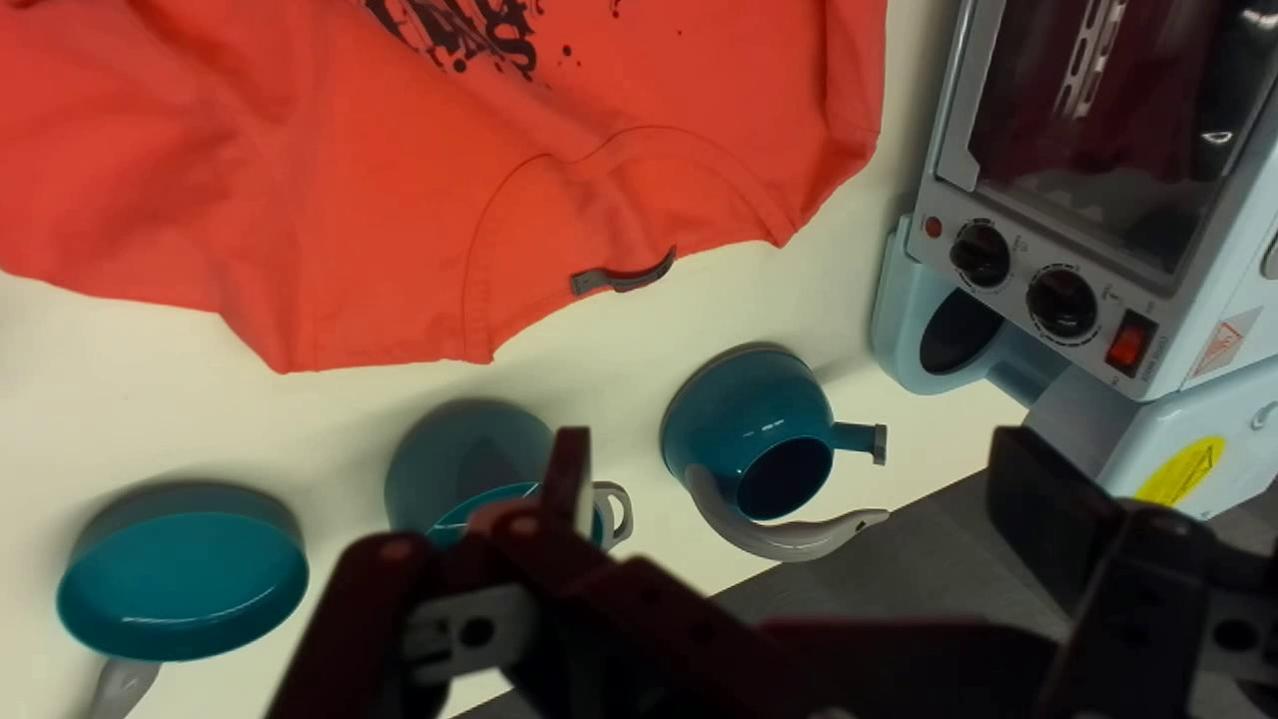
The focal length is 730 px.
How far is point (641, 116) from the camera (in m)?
0.376
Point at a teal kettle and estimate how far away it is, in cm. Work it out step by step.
Location: (752, 432)
Edges: (683, 385), (863, 529)
Apparent span = √((863 - 683)² + (529 - 385)²) = 231 px
Physical span ≈ 15.0 cm
Depth = focal length × physical span / apparent span = 730 × 15.0 / 231 = 47.4 cm
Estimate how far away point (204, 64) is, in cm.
27.8
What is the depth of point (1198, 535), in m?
0.113
